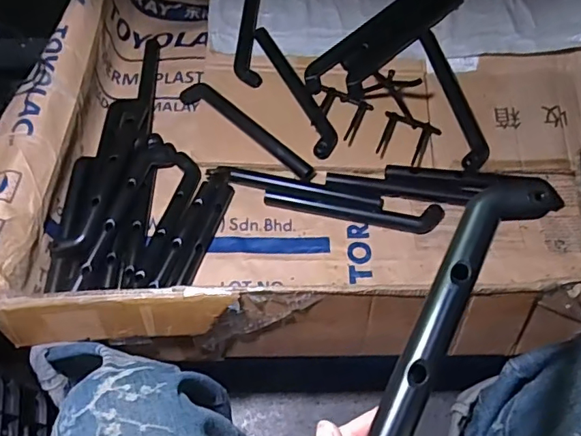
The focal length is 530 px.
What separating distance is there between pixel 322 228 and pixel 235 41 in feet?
1.085

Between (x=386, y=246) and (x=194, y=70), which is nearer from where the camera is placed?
(x=386, y=246)

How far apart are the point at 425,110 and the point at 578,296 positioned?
36.3cm

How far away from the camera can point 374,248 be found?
2.355 feet

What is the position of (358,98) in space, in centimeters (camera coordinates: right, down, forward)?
(10.3, -18.1, 80.0)

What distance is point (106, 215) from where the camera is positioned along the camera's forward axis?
2.226 feet

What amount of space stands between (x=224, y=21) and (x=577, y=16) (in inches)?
20.77

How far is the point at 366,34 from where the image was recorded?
817mm

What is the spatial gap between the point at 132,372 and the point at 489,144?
59.7cm

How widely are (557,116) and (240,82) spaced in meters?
0.473

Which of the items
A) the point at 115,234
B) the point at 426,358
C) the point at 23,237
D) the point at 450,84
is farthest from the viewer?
the point at 450,84

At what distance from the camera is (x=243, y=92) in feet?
2.625

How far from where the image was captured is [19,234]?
59.9cm

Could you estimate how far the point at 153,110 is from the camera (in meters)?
0.806

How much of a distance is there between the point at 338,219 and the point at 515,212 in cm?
41.6

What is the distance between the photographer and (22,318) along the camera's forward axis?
0.542 metres

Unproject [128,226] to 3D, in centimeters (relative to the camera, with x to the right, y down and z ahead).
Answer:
(-21.5, 1.1, 70.1)

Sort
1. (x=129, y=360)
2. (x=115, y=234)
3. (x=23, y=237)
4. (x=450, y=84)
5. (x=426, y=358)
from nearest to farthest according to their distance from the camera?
(x=426, y=358) < (x=129, y=360) < (x=23, y=237) < (x=115, y=234) < (x=450, y=84)

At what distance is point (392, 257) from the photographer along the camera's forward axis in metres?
0.712

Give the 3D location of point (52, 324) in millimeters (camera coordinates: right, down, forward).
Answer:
(-249, 112, 554)

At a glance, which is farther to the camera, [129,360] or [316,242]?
[316,242]

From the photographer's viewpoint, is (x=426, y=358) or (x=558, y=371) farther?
(x=558, y=371)

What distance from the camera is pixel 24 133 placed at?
0.626 meters
